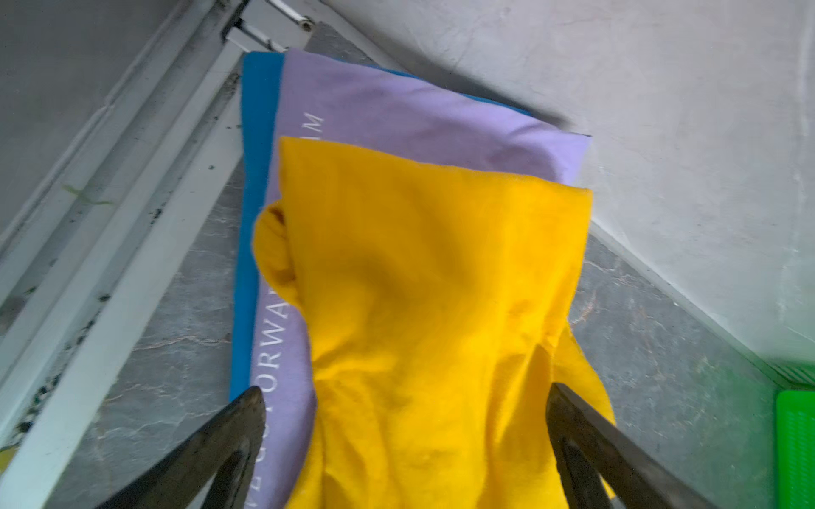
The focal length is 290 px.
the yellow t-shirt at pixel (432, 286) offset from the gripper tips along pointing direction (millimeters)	41
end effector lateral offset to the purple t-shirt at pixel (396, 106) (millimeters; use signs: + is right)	-6
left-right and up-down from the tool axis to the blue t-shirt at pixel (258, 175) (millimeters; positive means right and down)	[-74, -52]
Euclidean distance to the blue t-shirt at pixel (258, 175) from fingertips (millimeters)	120
